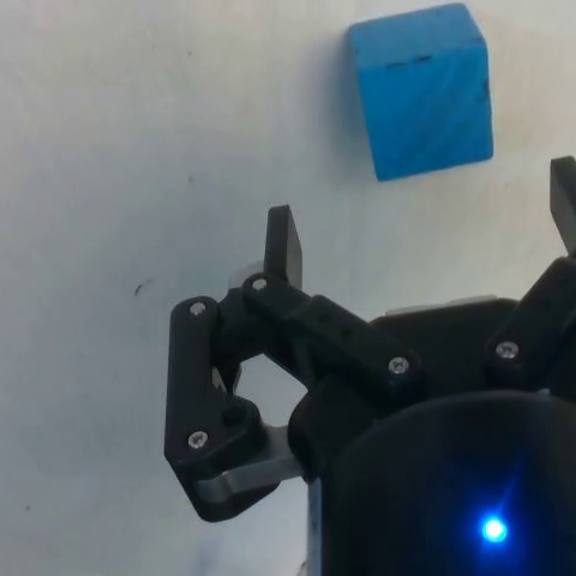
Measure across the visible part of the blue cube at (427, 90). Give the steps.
True size ≈ 4.9 cm
Edge pixels: (362, 103), (489, 78)
Apparent size = √((489 − 362)² + (103 − 78)²) = 129 px
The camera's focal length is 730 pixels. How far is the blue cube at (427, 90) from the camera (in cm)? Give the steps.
Depth = focal length × true size ÷ apparent size = 730 × 4.9 ÷ 129 = 27.7 cm
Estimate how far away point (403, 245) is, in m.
0.38
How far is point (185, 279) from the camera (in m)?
0.39
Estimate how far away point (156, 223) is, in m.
0.37
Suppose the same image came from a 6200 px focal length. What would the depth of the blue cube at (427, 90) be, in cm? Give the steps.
Depth = focal length × true size ÷ apparent size = 6200 × 4.9 ÷ 129 = 235.5 cm
